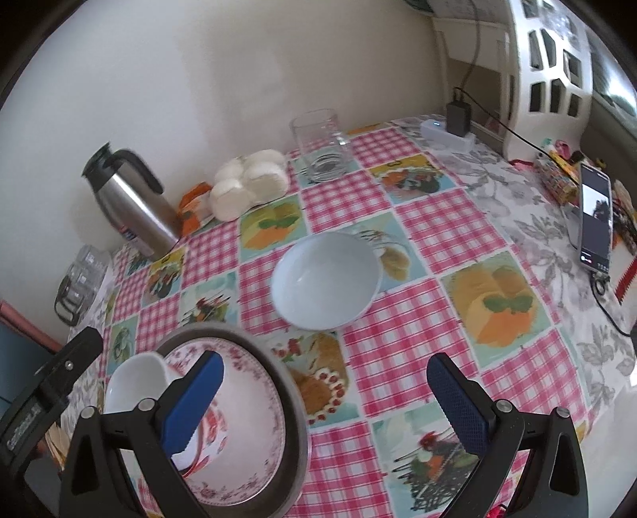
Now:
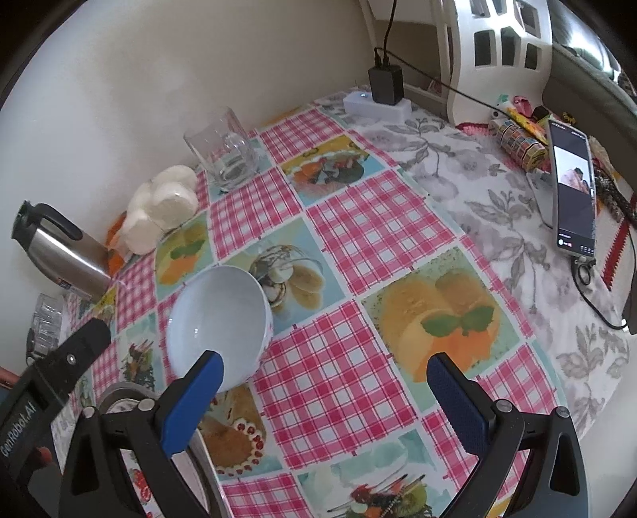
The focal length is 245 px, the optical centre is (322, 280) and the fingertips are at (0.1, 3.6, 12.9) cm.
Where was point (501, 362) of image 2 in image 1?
[538, 338]
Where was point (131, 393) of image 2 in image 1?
[215, 332]
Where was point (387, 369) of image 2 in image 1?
[457, 331]
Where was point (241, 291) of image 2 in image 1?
[354, 254]
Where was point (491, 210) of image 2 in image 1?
[532, 229]
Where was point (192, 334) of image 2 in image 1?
[294, 285]
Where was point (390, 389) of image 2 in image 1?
[459, 346]
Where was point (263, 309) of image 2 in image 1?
[377, 270]
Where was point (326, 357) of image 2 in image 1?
[410, 318]
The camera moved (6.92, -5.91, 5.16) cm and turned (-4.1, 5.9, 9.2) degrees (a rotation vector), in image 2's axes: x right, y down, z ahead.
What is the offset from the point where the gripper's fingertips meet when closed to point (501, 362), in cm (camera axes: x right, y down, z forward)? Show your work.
In image 1: (538, 338)
Lens distortion: too large to triangulate
Depth by eye ≈ 16.3 cm
Right of the camera ≈ 15.7 cm
Down from the camera ≈ 7.2 cm
From the fingertips = (right, down, depth) - fingertips = (15.7, 7.2, 16.3) - (0.1, 3.6, 12.9) = (15.6, 3.6, 3.4) cm
If I closed now, would that point be between the fingertips? no
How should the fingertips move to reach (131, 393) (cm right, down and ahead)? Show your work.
In image 1: (215, 332)
Lens distortion: too large to triangulate
Depth by eye ≈ 17.6 cm
Right of the camera ≈ -19.8 cm
Down from the camera ≈ 11.7 cm
From the fingertips = (right, down, depth) - fingertips = (-19.8, 11.7, 17.6) - (0.1, 3.6, 12.9) = (-19.9, 8.1, 4.7) cm
If I closed now, would that point be between the fingertips? no
